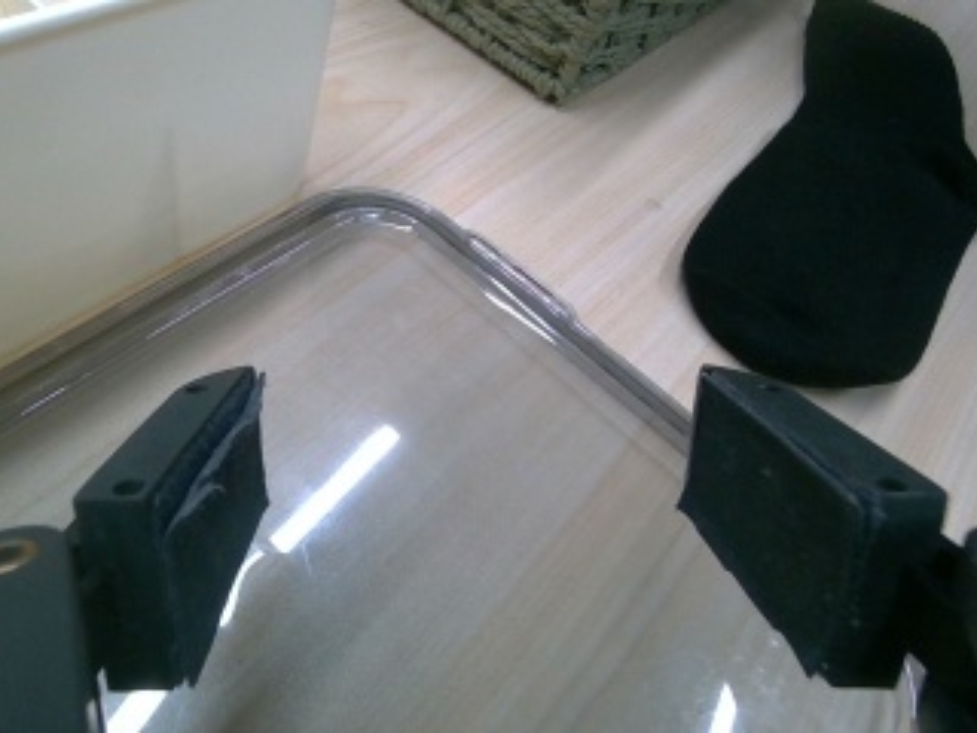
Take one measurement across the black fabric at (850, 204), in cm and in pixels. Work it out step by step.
Actual span ≈ 7.9 cm
Opposite edges: (760, 156), (959, 262)
Span in pixels = √((959 − 760)² + (262 − 156)²) = 225 px
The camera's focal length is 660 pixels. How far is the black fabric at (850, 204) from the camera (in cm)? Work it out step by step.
Distance from the camera = focal length × actual span / span in pixels = 660 × 7.9 / 225 = 23.2 cm
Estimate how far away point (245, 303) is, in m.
0.170
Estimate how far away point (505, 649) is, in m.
0.137
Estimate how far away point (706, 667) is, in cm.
14.3
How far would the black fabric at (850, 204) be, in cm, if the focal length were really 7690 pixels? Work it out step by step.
Distance from the camera = focal length × actual span / span in pixels = 7690 × 7.9 / 225 = 270.0 cm
